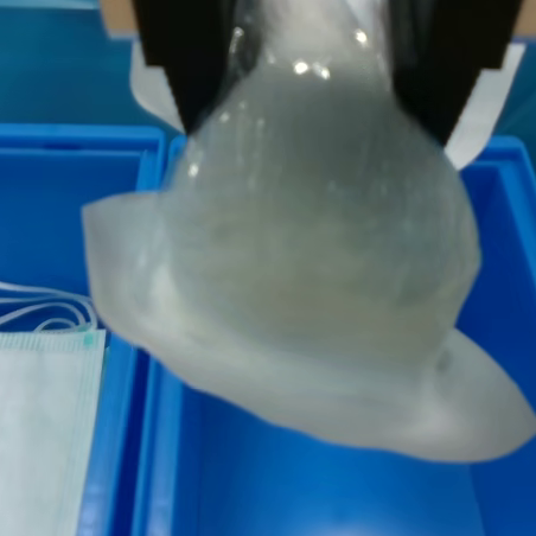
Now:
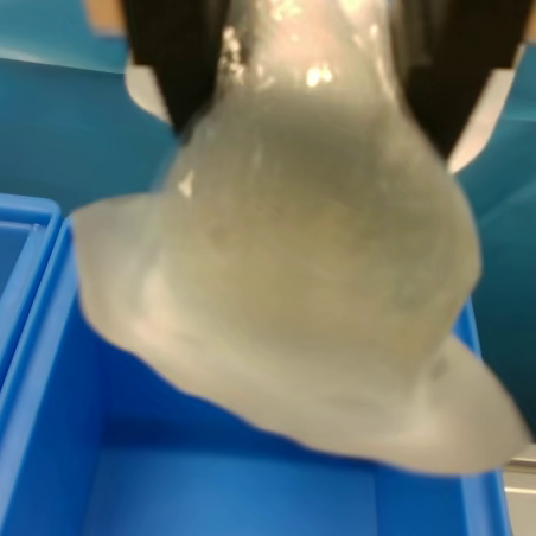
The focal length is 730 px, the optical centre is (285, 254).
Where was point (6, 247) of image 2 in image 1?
[120, 173]
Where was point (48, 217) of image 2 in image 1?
[156, 143]
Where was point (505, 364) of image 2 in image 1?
out of view
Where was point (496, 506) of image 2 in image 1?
out of view
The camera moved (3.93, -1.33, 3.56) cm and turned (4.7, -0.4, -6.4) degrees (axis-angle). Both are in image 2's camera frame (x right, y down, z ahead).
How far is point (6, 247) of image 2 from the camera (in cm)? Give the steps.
In image 1: (120, 173)
Lens distortion: small
Corrected for the turn = (120, 173) rotated by (-4.7, 0.4, 6.4) degrees = (133, 216)
Shift in x = 133 − 6 = 127 px
Pixels from centre = 133 − 285 = -152 px
Depth = (focal length × move right − pixels from centre × move ahead) ÷ shift = (730 × 3.93 − (-152) × 3.56) ÷ 127 = (2868.9 − (-541.12)) ÷ 127 = 3410.02 ÷ 127 = 26.9 cm
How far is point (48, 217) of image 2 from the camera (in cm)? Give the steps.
In image 1: (156, 143)
Lens distortion: small
Corrected for the turn = (156, 143) rotated by (-4.7, 0.4, 6.4) degrees = (172, 190)
Shift in x = 172 − 48 = 124 px
Pixels from centre = 172 − 285 = -113 px
Depth = (focal length × move right − pixels from centre × move ahead) ÷ shift = (730 × 3.93 − (-113) × 3.56) ÷ 124 = (2868.9 − (-402.28)) ÷ 124 = 3271.18 ÷ 124 = 26.4 cm
